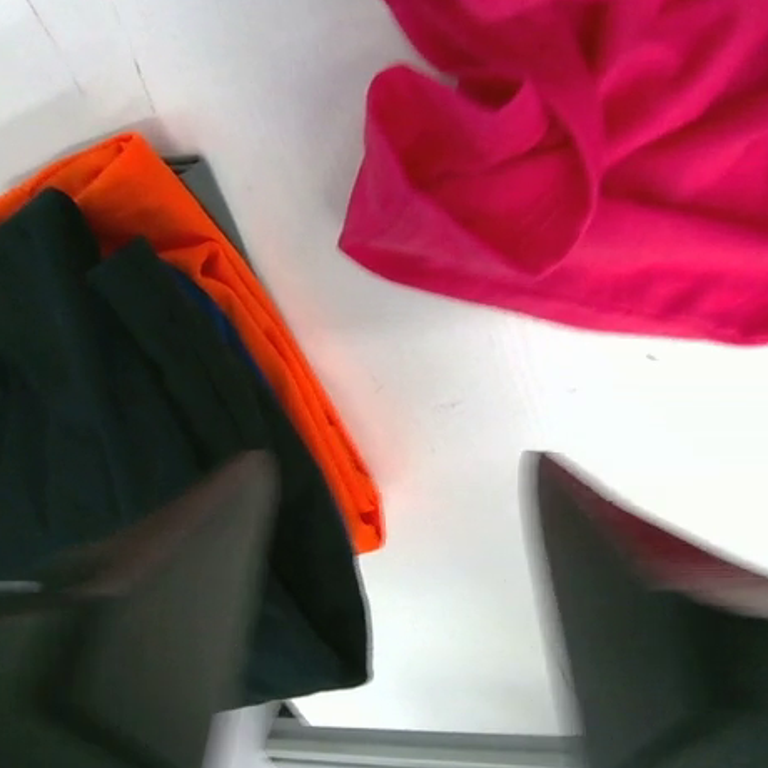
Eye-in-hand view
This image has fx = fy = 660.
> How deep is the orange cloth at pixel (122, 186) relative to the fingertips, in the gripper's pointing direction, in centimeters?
about 12.1 centimeters
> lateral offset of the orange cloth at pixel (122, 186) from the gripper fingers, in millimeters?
98 millimeters left
